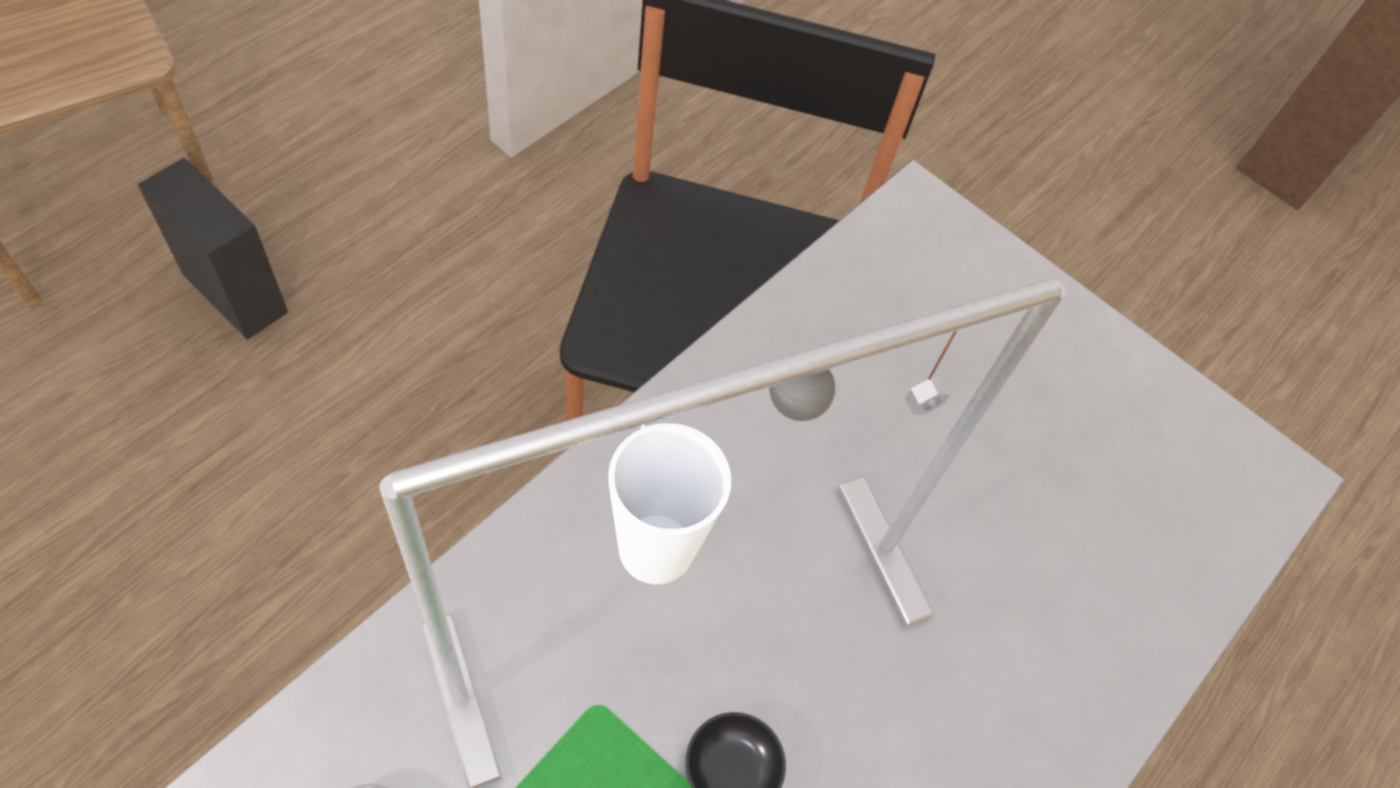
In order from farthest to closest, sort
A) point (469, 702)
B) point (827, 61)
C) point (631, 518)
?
1. point (827, 61)
2. point (469, 702)
3. point (631, 518)

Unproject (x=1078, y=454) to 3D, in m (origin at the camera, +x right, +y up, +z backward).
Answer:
(0.415, -0.066, -1.226)

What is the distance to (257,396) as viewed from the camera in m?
2.133

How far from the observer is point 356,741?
100.0cm

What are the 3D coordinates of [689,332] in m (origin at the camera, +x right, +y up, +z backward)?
(-0.016, 0.097, -1.756)

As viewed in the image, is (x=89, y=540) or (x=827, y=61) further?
(x=89, y=540)

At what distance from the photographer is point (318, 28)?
2620mm

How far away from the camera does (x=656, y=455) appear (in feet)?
2.328

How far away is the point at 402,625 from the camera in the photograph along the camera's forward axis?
1056 millimetres

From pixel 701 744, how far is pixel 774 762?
0.068m

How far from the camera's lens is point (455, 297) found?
228.9cm

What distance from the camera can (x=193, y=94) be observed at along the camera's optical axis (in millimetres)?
2482

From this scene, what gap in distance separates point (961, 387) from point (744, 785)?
503 millimetres

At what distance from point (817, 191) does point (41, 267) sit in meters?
1.617

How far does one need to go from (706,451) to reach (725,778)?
44.8 centimetres

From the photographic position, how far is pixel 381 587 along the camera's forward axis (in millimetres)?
1973

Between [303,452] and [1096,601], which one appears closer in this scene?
[1096,601]
